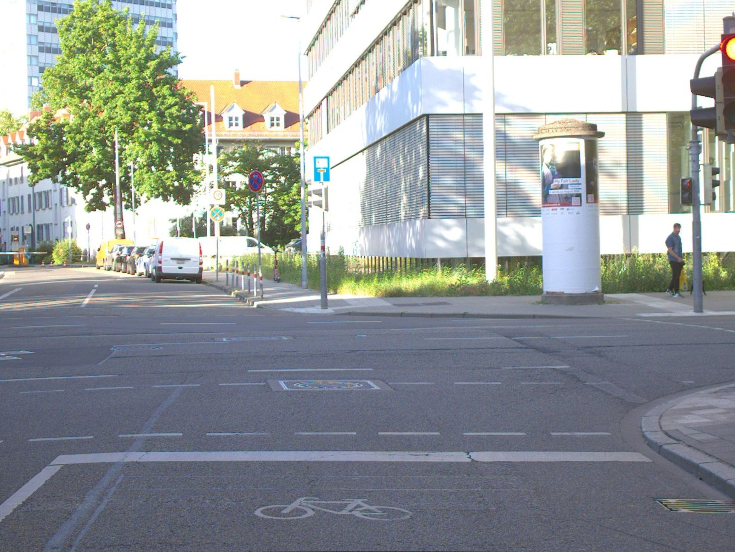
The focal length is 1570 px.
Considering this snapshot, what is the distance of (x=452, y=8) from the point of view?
51.7 metres

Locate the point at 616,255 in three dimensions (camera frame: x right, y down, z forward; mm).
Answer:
(6644, -531, 41897)

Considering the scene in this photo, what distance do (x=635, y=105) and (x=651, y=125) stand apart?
835 mm

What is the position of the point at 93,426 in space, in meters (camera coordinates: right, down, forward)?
(-2.37, 1.29, 13.63)

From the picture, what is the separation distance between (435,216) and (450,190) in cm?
172

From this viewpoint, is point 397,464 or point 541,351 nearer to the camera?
point 397,464

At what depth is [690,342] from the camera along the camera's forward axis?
22.7 m

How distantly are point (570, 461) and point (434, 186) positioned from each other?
3729 cm

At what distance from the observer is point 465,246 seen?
47.0 meters

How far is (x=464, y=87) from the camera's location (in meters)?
46.9

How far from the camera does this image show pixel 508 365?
63.7ft

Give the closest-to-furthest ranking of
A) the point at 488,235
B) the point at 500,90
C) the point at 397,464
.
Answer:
the point at 397,464 < the point at 500,90 < the point at 488,235

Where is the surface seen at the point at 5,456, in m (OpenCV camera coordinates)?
(-2.72, 1.34, 11.82)

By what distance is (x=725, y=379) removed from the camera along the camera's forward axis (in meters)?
17.6

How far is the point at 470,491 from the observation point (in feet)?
32.9

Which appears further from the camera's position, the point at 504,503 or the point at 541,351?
the point at 541,351

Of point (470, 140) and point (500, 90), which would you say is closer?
point (500, 90)

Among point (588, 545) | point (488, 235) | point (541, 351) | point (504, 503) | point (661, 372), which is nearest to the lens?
point (588, 545)

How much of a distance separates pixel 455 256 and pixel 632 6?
11.5 meters

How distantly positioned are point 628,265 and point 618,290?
1502mm

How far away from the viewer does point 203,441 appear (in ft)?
40.3

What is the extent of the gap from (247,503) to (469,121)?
38304 millimetres

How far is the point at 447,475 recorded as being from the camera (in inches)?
421
